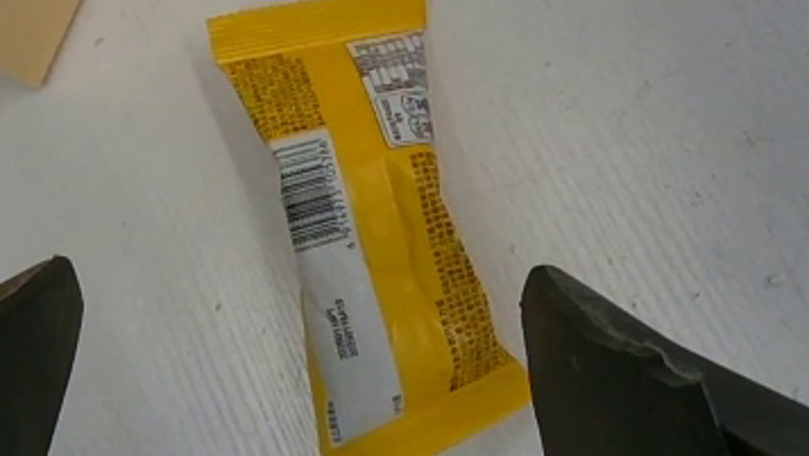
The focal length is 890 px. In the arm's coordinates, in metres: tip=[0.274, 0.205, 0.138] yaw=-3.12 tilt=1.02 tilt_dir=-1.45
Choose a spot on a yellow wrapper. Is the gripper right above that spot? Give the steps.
Yellow wrapper: pixel (370, 243)
Going straight down, the gripper lands at: (364, 291)
Offset right in the image ≈ 0.001 m
Offset up in the image ≈ 0.013 m
Image right, in the arm's axes = (cos(yaw), sin(yaw)) = (cos(-3.12), sin(-3.12)) = (-1.000, -0.022)
Image up, in the arm's axes = (-sin(yaw), cos(yaw)) = (0.022, -1.000)
Move = offset right × image right + offset up × image up = 0.001 × (-1.000, -0.022) + 0.013 × (0.022, -1.000) = (-0.001, -0.013) m
Target = tip + move = (0.274, 0.205) + (-0.001, -0.013) = (0.273, 0.192) m
Distance to move = √((-0.001)² + (-0.013)²) = 0.013 m
Lined up (within 0.02 m)? 0.013 < 0.02, so yes
